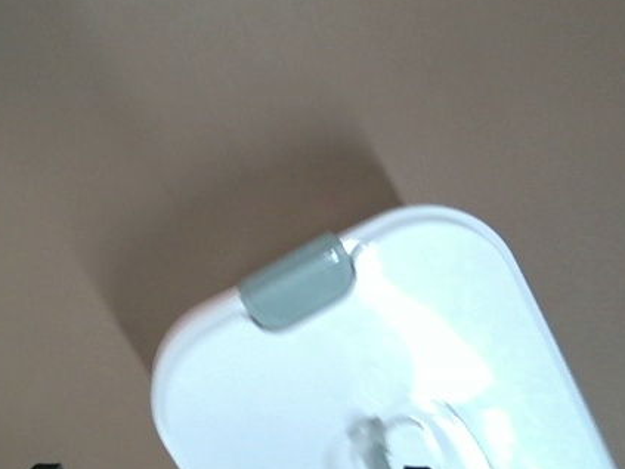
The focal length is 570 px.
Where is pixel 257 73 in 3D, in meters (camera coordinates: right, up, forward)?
(-0.043, 0.125, 0.457)

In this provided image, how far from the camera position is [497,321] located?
1.134 feet

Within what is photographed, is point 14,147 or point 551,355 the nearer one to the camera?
point 551,355

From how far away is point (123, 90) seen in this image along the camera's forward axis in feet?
1.47

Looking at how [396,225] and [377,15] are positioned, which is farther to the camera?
[377,15]

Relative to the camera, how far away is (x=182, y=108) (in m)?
0.45

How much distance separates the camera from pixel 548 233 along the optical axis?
1.633 ft

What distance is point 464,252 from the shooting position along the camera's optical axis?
0.34 m

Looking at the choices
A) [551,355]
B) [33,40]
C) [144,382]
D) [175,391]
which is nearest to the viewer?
[175,391]

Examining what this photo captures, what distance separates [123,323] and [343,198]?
0.691 ft

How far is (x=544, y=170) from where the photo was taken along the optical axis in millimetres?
491

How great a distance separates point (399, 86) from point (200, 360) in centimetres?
27.4

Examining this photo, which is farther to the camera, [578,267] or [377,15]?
[578,267]

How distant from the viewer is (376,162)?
47.5 centimetres

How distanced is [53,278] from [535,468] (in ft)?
1.26

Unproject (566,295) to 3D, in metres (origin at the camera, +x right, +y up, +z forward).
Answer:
(0.218, -0.053, 0.507)

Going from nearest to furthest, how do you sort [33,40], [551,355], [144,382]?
[551,355] → [33,40] → [144,382]

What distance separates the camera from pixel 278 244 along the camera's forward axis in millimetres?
475

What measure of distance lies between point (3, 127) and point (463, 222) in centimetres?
35.3

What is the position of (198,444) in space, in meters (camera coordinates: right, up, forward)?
(-0.068, -0.126, 0.331)

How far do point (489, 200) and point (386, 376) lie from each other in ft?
0.69

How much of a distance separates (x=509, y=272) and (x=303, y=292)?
121 mm

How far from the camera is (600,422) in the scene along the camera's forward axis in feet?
1.73
